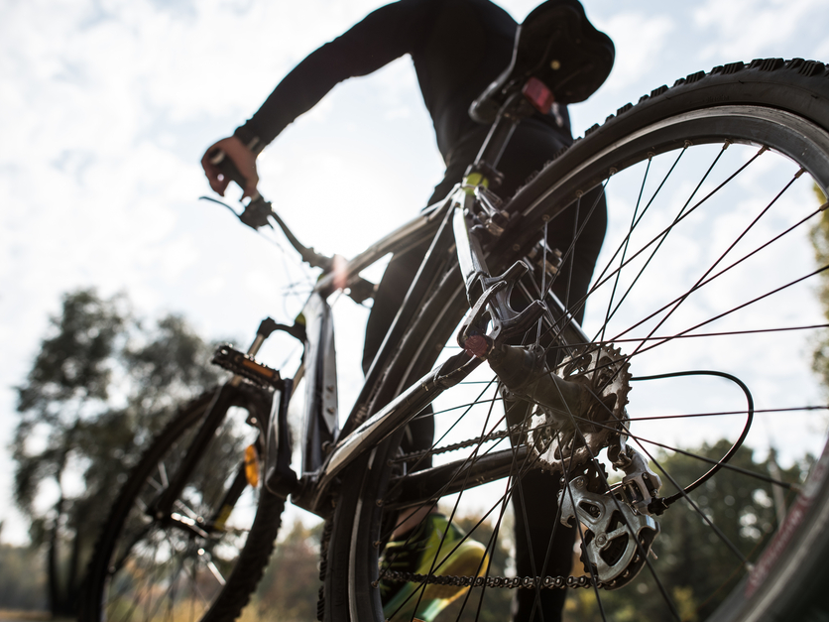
- Camera-to-suspension fork at <205, 438> range? Use cm.
- 119.5 centimeters.
- Camera-to-spot at pixel <593, 361> range? Use cm.
- 63.7 centimeters.
- Camera-to-handlebar at <261, 220> range? Use cm.
- 120.7 centimeters.
- Camera-to-spot at pixel <342, 54> range? Use cm.
- 103.9 centimeters.
- Camera-to-spot at pixel <155, 462> range? Use cm.
- 127.4 centimeters.
